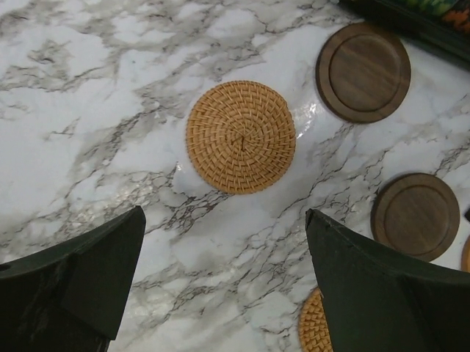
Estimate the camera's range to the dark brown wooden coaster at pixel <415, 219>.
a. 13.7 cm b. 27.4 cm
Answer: b
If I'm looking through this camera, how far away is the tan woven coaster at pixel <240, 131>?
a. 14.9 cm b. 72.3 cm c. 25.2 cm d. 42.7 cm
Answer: c
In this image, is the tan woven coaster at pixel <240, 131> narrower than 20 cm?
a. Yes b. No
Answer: a
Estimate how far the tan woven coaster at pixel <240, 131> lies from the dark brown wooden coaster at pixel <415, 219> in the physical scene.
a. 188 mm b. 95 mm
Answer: a
